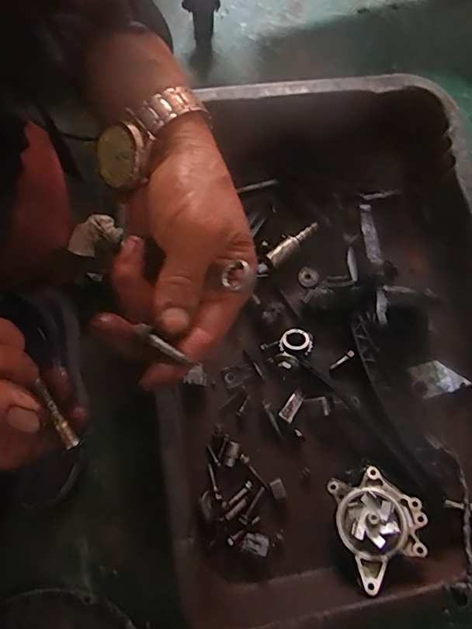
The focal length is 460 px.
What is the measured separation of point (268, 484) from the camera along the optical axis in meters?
0.58

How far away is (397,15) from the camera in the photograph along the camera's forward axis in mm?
739

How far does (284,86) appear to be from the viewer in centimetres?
58.5

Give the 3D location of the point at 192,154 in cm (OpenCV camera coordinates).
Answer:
(-2.3, -8.5, 24.1)

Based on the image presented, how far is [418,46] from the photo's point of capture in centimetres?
73.2

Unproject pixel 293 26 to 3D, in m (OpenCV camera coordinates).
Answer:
(0.091, -0.460, 0.731)

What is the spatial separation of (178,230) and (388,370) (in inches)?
17.78

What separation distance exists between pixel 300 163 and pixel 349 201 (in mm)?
88

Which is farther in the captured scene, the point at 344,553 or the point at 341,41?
the point at 341,41

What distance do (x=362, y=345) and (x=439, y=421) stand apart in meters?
0.15

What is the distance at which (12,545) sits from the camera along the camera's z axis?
0.60 meters

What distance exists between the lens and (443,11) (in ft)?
2.39

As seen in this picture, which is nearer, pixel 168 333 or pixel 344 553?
pixel 168 333

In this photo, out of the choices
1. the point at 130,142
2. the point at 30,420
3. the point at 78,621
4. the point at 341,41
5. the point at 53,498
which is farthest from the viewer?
the point at 341,41

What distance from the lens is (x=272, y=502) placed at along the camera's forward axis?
576mm

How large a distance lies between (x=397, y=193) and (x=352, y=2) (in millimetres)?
344

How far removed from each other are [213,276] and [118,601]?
486mm

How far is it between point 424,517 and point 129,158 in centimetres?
49.2

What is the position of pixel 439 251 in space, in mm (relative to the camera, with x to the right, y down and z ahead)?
(280, -86, 627)

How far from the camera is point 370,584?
48.7 cm

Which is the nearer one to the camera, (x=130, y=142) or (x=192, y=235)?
(x=192, y=235)

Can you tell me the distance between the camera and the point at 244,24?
724mm

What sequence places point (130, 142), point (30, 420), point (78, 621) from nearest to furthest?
point (30, 420)
point (130, 142)
point (78, 621)
